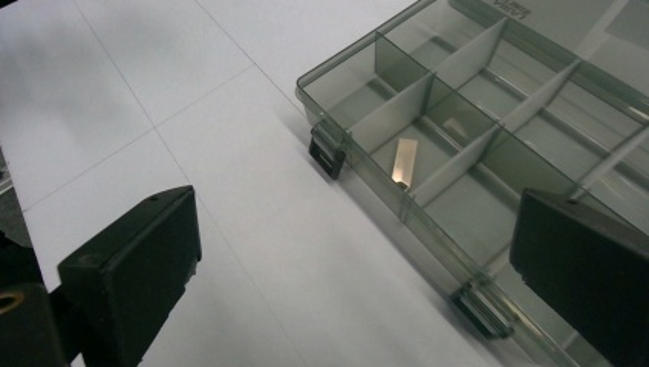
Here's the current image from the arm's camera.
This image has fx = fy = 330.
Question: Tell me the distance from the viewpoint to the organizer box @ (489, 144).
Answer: around 18.3cm

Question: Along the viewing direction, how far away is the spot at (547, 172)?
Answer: around 16.4cm

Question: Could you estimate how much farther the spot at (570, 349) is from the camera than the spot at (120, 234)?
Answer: around 9.4cm

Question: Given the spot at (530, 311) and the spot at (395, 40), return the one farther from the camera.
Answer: the spot at (395, 40)

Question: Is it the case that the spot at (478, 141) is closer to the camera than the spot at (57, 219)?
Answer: yes

